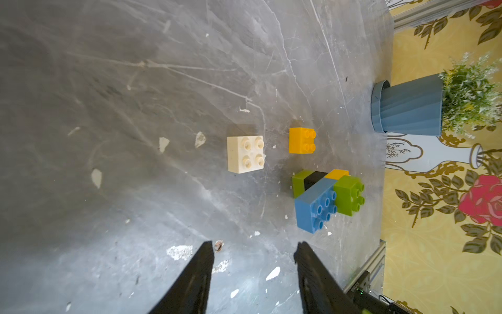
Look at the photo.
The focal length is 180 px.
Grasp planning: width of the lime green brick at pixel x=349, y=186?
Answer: Just about 25 mm.
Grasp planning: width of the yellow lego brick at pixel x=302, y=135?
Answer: Just about 33 mm.
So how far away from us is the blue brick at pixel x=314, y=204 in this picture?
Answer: 176 mm, roughly.
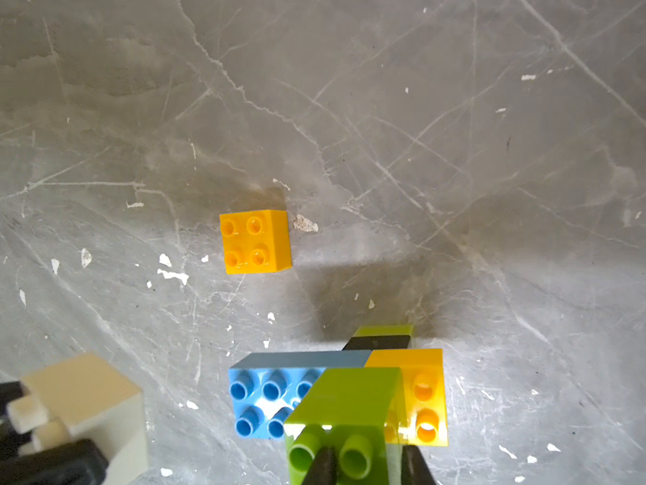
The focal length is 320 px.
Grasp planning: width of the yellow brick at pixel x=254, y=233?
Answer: Just about 36 mm.
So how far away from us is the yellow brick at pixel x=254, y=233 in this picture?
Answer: 172 mm, roughly.
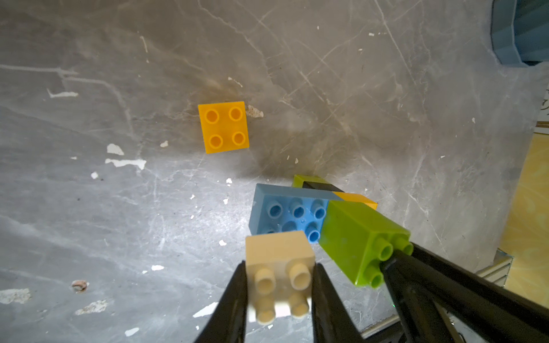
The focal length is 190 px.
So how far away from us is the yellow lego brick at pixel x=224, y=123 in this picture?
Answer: 134 mm, roughly.
